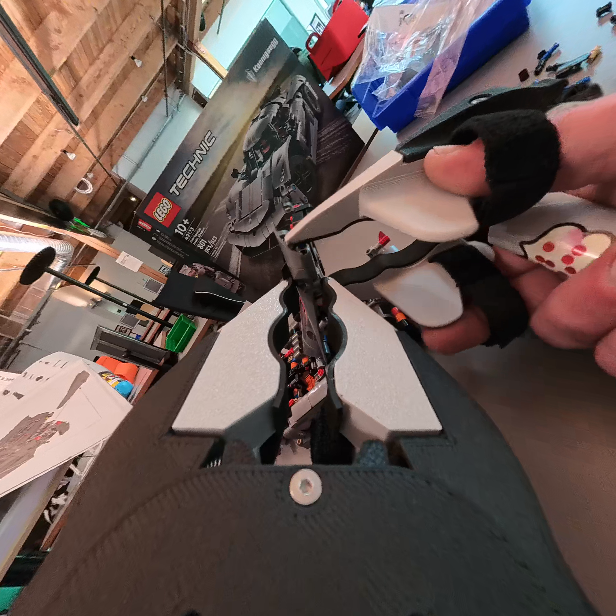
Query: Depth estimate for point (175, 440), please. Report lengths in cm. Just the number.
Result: 6.1
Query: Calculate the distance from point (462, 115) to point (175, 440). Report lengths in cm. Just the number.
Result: 15.4
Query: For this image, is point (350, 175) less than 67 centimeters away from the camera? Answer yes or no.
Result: yes
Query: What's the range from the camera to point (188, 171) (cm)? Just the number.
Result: 41.7
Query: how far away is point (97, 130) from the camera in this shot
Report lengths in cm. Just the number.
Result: 498.9
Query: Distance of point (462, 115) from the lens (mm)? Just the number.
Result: 108
